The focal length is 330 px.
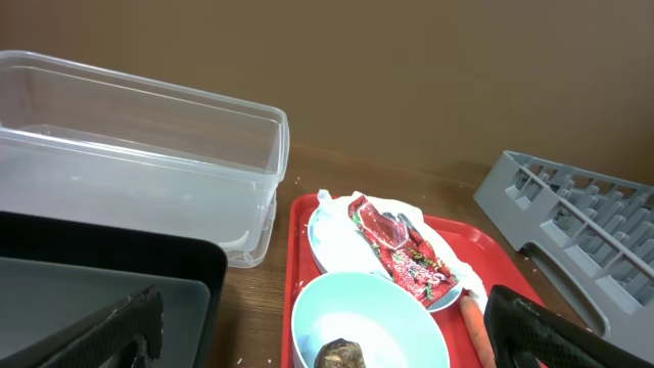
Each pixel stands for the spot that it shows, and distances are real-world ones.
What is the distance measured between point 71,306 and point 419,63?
55.2cm

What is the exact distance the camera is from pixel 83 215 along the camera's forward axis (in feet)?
1.030

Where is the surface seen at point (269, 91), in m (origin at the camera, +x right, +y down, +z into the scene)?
(-0.100, -0.160, 0.565)

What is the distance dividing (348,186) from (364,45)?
230 millimetres

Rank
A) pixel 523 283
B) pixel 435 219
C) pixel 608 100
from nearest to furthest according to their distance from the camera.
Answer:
1. pixel 523 283
2. pixel 435 219
3. pixel 608 100

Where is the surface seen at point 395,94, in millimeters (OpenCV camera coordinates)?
(120, -159, 582)

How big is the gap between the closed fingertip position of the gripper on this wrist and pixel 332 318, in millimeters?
210

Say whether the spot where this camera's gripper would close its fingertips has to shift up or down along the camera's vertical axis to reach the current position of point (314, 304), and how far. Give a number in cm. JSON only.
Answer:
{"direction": "down", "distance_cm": 6.4}

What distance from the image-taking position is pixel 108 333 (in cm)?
7.2

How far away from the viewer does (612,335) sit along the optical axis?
13.85 inches

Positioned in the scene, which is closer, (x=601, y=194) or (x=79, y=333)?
(x=79, y=333)

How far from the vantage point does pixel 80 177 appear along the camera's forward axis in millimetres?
276

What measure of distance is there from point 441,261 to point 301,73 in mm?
374

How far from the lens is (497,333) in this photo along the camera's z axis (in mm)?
89

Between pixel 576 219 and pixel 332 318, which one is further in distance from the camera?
pixel 576 219

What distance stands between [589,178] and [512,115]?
20.3cm

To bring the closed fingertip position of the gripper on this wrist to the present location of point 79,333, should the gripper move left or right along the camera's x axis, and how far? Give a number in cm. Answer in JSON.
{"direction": "left", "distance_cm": 4.9}

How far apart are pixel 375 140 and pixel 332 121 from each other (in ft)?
0.298

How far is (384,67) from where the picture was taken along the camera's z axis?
557 mm

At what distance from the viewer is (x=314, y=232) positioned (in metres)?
0.368

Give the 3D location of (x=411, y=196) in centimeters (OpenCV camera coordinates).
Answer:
(14.1, 1.9, 55.9)

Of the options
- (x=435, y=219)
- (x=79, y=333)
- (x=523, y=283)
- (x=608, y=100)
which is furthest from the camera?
(x=608, y=100)

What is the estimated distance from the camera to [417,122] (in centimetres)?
61.1

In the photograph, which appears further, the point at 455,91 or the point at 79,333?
the point at 455,91

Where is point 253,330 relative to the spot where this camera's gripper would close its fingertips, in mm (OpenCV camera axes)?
(-60, 86, 178)

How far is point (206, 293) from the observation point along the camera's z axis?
0.943ft

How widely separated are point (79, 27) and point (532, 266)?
759 mm
